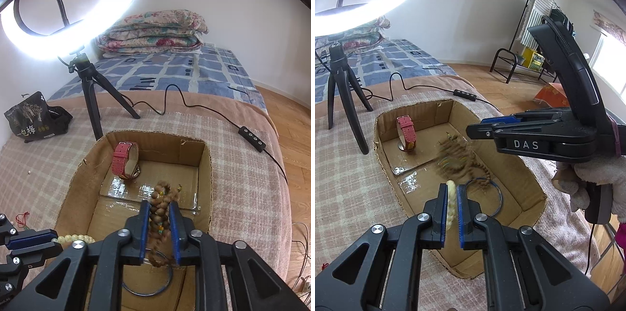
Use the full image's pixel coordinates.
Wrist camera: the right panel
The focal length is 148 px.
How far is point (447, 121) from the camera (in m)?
0.319
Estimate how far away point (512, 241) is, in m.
0.061
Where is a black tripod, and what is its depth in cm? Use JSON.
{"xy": [347, 95], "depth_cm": 18.6}
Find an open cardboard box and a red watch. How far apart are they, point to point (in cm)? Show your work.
Open cardboard box: pixel (511, 172), depth ~ 22.9 cm
Red watch: pixel (407, 132), depth ~ 21.3 cm
Difference in the image plane ~ 17.6 cm
Depth difference = 22.9 - 21.3 = 1.6 cm
Straight-line distance = sqrt(difference in the image plane**2 + depth difference**2) = sqrt(17.6**2 + 1.6**2) = 17.7 cm
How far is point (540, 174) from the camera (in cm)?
28.7
